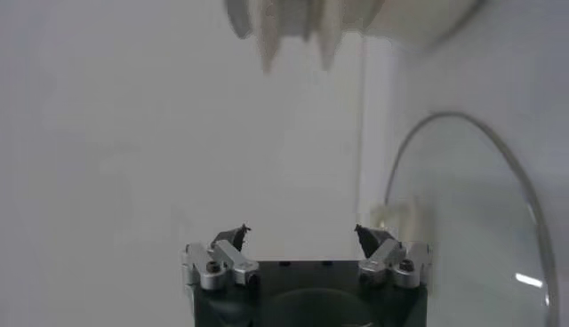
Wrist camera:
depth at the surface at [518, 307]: 20 centimeters
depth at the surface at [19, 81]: 54 centimeters
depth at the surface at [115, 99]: 57 centimeters
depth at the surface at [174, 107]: 58 centimeters
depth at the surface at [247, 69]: 61 centimeters
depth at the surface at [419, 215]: 35 centimeters
